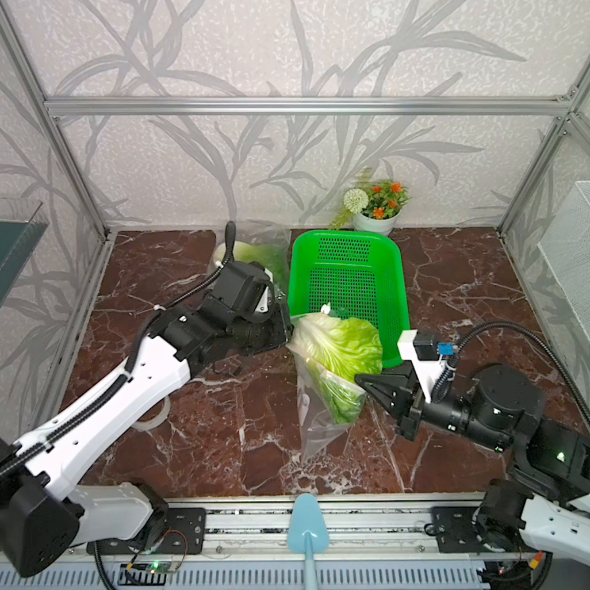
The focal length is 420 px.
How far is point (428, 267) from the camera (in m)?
1.15
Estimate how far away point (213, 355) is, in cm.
53.6
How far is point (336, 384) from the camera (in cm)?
63.0
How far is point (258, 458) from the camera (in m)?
0.84
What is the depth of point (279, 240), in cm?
110.9
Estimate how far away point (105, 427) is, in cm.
43.7
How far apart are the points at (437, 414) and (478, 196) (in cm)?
83.3
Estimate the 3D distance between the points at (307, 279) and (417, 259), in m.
0.31
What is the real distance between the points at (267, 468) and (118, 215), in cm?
81.6
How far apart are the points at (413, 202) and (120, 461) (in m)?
0.97
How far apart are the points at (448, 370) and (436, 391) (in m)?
0.03
